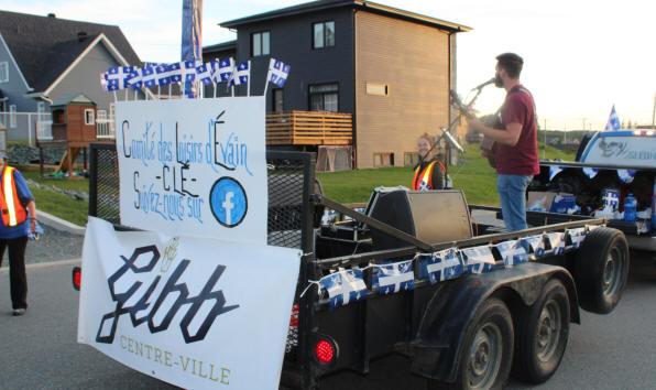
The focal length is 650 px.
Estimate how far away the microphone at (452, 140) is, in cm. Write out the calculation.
Edges: (441, 129), (464, 152)
Actual span parallel to the image plane ≈ 26.1 cm
Span in pixels = √((464 - 441)² + (152 - 129)²) = 33 px
Distance = focal length × actual span / span in pixels = 650 × 26.1 / 33 = 514.1 cm
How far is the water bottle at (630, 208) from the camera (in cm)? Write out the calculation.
Edges: (631, 194), (629, 221)
Actual span parallel to the image plane ≈ 33.0 cm
Span in pixels = √((631 - 629)² + (221 - 194)²) = 27 px
Distance = focal length × actual span / span in pixels = 650 × 33.0 / 27 = 794.4 cm
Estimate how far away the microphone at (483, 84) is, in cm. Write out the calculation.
Edges: (471, 90), (494, 78)
Actual span parallel to the image plane ≈ 21.3 cm
Span in pixels = √((494 - 471)² + (90 - 78)²) = 26 px
Distance = focal length × actual span / span in pixels = 650 × 21.3 / 26 = 532.5 cm
